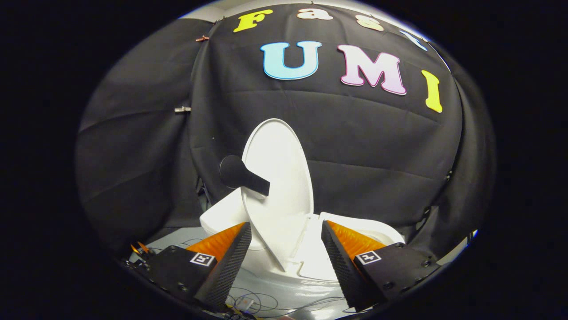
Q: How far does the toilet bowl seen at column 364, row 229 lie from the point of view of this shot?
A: The camera is separated from the toilet bowl seen at column 364, row 229 by 20.3 inches.
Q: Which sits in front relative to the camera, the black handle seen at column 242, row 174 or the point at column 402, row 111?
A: Between the black handle seen at column 242, row 174 and the point at column 402, row 111, the one more in the foreground is the black handle seen at column 242, row 174.
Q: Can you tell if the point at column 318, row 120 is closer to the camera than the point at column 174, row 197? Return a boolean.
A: true
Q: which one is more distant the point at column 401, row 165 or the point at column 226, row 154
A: Of the two, the point at column 401, row 165 and the point at column 226, row 154, the farther is the point at column 226, row 154.
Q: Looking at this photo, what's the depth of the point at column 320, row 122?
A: By my estimate, the point at column 320, row 122 is 26.7 inches from the camera.
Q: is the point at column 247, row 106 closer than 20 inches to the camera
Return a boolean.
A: false
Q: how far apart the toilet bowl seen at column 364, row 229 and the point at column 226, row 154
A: The 3D distance between the toilet bowl seen at column 364, row 229 and the point at column 226, row 154 comes to 35.5 inches.
